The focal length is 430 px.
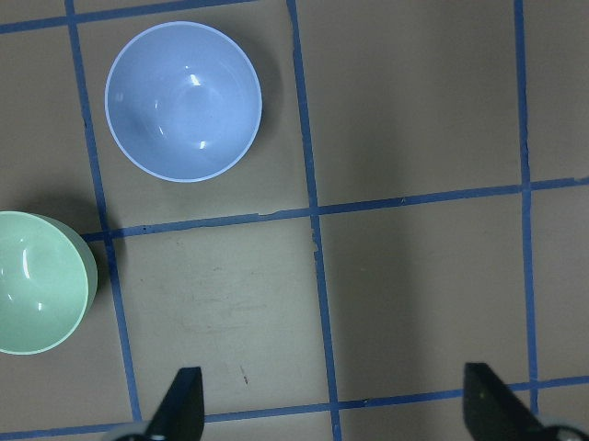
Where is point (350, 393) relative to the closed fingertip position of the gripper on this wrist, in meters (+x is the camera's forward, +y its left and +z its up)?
(0.356, -0.052, -0.150)

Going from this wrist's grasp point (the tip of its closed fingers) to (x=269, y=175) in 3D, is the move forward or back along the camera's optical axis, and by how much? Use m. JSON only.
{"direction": "forward", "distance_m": 0.324}

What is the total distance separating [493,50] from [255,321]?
1.331 ft

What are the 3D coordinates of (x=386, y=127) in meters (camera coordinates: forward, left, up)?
(0.476, -0.099, 0.106)

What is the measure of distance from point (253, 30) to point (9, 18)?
0.269 m

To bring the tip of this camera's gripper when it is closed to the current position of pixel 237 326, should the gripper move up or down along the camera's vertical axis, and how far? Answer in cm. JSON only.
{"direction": "down", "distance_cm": 6.7}

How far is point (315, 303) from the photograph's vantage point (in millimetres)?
503

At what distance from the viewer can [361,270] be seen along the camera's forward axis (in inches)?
19.56

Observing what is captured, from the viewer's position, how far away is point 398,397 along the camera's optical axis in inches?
20.31

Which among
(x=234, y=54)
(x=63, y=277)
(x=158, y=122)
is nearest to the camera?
(x=234, y=54)

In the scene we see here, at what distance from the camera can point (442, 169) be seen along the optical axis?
481mm

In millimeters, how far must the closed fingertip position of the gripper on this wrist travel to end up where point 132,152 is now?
336

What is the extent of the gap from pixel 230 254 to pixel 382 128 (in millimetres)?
225

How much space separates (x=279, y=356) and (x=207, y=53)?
34.9 centimetres

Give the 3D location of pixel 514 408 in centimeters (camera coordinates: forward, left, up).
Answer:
(11.4, -5.8, -5.0)

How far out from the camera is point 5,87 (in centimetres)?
47.5

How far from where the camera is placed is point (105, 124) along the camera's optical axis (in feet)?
1.571

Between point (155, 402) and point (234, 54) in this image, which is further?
point (155, 402)

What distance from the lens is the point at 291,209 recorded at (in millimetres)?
489

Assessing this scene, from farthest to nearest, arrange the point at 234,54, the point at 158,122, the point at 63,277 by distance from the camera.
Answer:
1. the point at 63,277
2. the point at 158,122
3. the point at 234,54

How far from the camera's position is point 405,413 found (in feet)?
1.700

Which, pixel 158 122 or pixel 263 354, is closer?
pixel 158 122

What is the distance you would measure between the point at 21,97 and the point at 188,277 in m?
0.274

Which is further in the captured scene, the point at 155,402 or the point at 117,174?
the point at 155,402

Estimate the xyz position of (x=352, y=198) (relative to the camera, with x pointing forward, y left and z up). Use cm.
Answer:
(48.6, -6.3, 2.7)

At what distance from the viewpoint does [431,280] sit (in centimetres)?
49.7

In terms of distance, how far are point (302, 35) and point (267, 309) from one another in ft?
1.023
